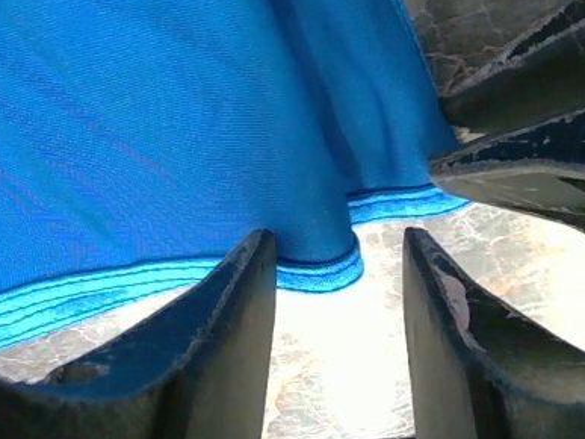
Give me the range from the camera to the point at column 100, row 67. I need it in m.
Roughly 0.142 m

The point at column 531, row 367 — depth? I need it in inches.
Roughly 3.0 in

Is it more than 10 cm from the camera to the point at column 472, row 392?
No

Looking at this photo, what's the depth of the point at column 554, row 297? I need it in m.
Roughly 0.182 m

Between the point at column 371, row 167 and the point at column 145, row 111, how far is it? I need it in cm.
Roughly 5.2 cm

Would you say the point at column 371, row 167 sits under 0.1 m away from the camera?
No

